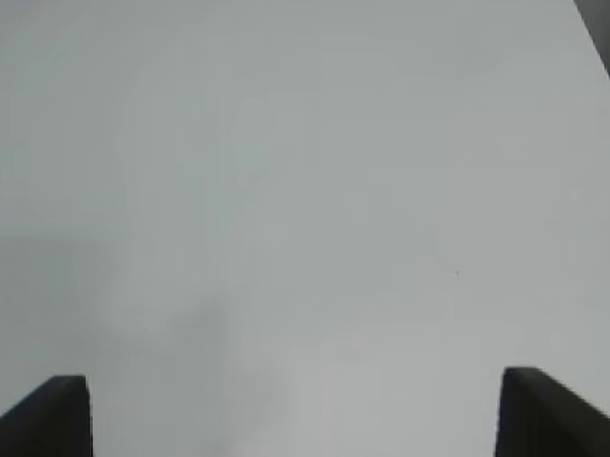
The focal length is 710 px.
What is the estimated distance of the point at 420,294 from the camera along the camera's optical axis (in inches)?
15.54

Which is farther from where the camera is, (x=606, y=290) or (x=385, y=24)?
(x=385, y=24)

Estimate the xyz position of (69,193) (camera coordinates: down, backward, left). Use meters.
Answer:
(-0.022, -0.440, 0.147)

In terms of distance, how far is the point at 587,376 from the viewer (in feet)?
1.20

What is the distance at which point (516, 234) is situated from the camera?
1.364 feet

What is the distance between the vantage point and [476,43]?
1.669 feet

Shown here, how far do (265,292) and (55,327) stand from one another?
0.12m

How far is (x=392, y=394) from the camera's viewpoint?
0.36 metres

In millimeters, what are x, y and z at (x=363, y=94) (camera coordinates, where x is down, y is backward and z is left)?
(-90, -483, -39)

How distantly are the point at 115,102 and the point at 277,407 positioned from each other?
24.5 centimetres

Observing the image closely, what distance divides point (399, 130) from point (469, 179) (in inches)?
2.23

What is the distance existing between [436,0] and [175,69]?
0.20 m

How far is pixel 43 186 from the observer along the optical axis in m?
0.44

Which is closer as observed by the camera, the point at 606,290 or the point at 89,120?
the point at 606,290

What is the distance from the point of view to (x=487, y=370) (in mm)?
369

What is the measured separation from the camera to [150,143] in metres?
0.46

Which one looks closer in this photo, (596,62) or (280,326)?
(280,326)

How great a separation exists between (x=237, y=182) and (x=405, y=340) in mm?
144

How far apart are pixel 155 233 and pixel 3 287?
90 mm

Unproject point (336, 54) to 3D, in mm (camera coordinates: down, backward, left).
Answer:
(-123, -506, -22)

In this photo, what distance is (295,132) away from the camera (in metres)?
0.47
